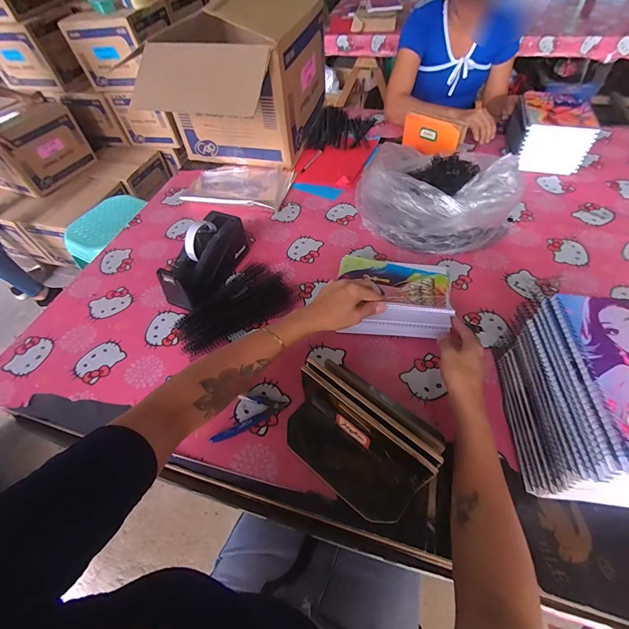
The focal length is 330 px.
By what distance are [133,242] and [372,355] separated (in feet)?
2.10

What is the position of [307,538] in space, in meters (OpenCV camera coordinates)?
(-0.012, 0.379, 0.558)

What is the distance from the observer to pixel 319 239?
770 millimetres

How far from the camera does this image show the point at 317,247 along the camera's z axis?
0.76m

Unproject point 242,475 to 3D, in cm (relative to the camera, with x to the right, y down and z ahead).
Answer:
(-10.4, 23.2, 47.6)

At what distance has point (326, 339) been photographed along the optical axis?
1.971ft

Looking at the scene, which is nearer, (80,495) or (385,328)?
(80,495)

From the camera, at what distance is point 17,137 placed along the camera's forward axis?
5.720 feet

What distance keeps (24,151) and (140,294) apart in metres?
1.75

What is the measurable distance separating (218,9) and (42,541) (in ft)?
3.27

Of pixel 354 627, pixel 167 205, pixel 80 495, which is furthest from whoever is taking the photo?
pixel 167 205

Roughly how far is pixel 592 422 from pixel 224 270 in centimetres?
61.5

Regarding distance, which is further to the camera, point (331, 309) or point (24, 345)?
point (24, 345)

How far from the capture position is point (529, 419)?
17.80 inches

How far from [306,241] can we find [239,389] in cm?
42.9

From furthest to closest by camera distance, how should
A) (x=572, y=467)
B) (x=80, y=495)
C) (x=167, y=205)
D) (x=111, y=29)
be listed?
(x=111, y=29), (x=167, y=205), (x=572, y=467), (x=80, y=495)

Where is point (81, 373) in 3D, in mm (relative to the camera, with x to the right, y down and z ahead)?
(-420, 107, 595)

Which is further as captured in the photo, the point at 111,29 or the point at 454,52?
the point at 111,29

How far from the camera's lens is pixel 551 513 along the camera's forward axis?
42.4cm

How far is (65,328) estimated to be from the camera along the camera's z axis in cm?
66.3

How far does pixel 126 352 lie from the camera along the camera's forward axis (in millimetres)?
612

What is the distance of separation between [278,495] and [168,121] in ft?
7.29

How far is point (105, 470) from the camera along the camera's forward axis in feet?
1.04
